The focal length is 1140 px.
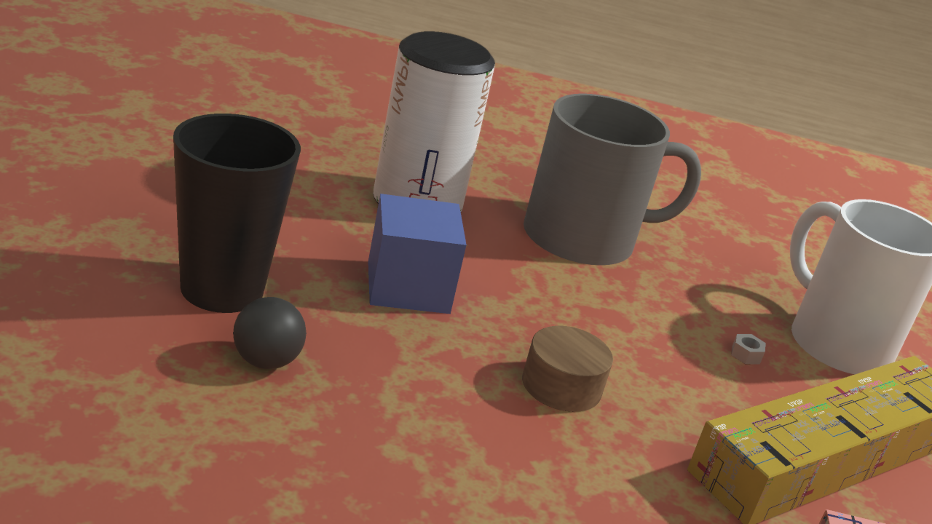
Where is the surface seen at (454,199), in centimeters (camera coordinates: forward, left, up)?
(80.5, 0.8, 4.4)

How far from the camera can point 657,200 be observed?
0.919 m

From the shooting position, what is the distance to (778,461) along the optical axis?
1.955ft

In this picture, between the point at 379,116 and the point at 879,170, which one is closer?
the point at 379,116

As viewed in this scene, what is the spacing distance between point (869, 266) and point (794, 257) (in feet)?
0.301

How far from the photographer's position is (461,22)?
3.317 meters

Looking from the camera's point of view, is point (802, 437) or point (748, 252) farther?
point (748, 252)

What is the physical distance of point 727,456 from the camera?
606 millimetres

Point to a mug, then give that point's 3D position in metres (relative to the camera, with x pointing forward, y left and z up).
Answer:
[601,179], at (0.773, -0.092, 0.056)

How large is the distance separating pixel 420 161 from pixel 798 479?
327 mm

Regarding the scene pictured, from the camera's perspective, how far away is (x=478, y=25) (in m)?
3.323

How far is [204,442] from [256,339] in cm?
6.4

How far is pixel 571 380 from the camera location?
2.117 feet

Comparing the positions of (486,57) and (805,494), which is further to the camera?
(486,57)

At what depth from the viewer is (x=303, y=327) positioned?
2.056ft

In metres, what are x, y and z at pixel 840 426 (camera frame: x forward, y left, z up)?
(0.634, -0.208, -0.092)

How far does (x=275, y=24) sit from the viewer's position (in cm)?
108.1

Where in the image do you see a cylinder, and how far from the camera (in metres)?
[567,368], 0.647 metres

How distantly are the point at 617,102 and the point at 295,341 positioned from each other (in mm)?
332
